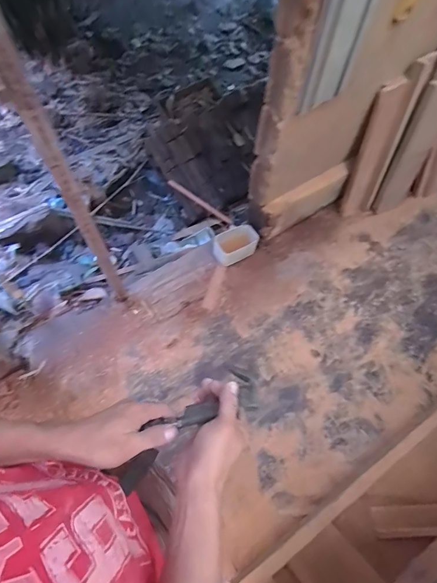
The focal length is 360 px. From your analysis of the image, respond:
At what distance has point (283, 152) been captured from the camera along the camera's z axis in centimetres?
121.5

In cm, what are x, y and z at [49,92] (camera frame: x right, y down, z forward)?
(-103.1, -121.8, 215.7)

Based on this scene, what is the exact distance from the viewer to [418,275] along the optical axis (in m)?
1.60

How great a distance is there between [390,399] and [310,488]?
1.520 feet

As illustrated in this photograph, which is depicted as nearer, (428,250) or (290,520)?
(290,520)

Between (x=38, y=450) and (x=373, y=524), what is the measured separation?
1202 millimetres

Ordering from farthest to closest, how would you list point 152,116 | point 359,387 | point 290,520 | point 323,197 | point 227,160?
point 152,116 > point 227,160 > point 323,197 > point 359,387 > point 290,520

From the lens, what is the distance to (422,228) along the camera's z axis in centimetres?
171.1

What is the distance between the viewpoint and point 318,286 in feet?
5.09

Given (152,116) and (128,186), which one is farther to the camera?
(152,116)

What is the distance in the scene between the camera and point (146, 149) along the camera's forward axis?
2093 mm

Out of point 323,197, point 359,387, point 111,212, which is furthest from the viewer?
point 111,212

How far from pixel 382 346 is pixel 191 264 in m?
0.86

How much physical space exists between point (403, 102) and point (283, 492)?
1.46 m

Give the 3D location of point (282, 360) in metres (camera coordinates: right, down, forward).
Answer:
(0.254, 0.271, 1.418)

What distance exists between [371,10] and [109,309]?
1.29 meters

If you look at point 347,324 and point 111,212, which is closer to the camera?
point 347,324

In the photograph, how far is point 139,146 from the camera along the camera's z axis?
210.2 centimetres

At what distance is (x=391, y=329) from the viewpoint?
1478 mm

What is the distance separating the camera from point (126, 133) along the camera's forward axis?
2.12 m

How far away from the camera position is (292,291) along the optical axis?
5.030 feet

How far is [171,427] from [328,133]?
1.21m

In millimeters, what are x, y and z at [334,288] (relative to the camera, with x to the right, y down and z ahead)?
(503, -12, 1549)
